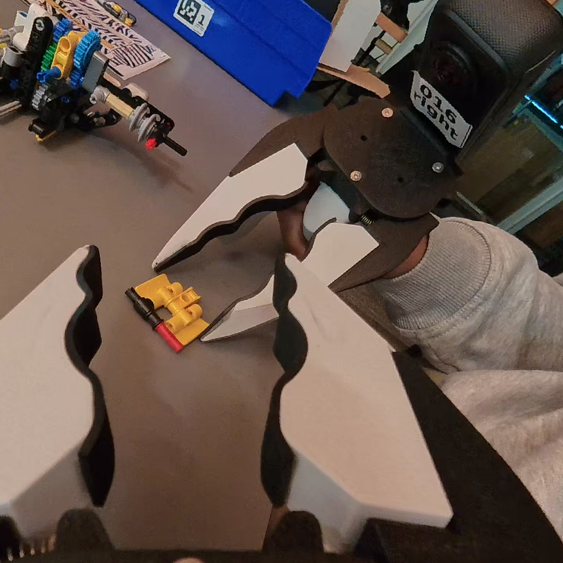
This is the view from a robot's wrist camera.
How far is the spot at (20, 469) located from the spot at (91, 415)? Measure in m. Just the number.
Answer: 0.014
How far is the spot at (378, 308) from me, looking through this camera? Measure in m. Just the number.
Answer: 0.354
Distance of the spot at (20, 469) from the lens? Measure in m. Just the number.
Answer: 0.059
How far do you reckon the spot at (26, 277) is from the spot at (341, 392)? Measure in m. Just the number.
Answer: 0.156
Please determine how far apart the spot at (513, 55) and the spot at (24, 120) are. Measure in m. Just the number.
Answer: 0.243
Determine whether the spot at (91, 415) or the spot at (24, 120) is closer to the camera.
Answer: spot at (91, 415)
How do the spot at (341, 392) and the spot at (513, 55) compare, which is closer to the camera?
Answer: spot at (341, 392)
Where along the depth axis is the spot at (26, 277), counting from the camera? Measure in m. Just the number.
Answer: 0.173
